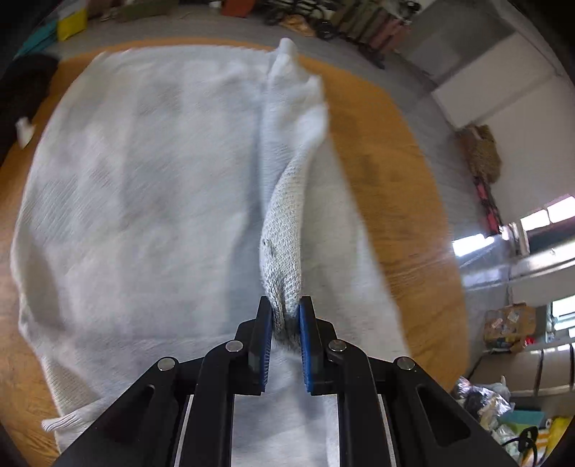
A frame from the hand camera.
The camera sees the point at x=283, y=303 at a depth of 11.5 centimeters.
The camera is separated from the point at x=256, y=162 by 16.0 centimeters.
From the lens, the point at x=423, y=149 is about 146.3 centimeters away.
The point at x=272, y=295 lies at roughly 11.6 centimeters from the camera.
